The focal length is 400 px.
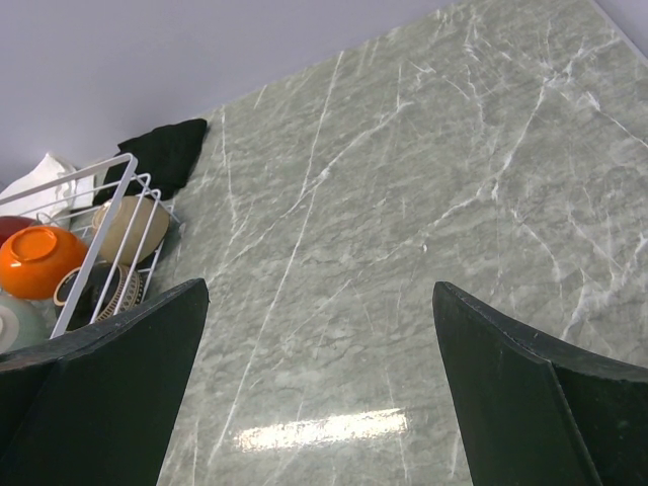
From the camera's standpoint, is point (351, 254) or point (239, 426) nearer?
point (239, 426)

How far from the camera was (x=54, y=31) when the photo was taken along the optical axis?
0.63 metres

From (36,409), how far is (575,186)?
0.42m

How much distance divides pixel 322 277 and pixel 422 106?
26.2 cm

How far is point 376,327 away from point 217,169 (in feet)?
1.29

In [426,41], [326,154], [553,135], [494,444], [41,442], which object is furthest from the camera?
[426,41]

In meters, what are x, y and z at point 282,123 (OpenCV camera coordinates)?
(-0.077, -0.186, 0.627)

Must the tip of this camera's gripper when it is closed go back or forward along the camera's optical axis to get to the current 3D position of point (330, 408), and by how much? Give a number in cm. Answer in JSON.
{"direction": "forward", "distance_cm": 20.9}

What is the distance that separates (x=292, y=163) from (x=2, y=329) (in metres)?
0.42

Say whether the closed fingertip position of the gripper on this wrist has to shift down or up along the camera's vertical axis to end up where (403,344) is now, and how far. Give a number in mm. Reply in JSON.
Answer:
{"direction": "down", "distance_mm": 76}

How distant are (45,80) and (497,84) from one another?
29.66 inches

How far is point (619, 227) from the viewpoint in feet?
1.10

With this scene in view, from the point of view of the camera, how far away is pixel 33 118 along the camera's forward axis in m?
0.77

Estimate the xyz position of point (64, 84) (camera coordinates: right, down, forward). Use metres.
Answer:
(-0.482, -0.282, 0.708)

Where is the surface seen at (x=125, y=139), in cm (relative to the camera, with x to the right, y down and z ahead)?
(-42.6, -21.0, 81.3)

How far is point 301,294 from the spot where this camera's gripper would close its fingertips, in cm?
29.3

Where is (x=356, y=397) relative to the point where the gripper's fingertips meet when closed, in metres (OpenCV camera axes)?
(0.028, 0.121, 0.205)

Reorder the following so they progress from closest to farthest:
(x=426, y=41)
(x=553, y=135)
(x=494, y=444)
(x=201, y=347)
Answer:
(x=494, y=444)
(x=553, y=135)
(x=201, y=347)
(x=426, y=41)

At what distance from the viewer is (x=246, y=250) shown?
511 mm

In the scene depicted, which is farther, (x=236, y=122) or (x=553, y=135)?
(x=236, y=122)

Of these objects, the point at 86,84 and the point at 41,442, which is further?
the point at 86,84

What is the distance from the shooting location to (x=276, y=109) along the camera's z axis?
2.148 ft

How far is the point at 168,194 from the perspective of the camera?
0.65 m

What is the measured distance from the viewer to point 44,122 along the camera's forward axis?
77.4 cm

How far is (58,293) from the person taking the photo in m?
0.49

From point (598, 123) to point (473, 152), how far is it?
122 mm

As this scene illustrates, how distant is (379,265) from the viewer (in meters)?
0.42
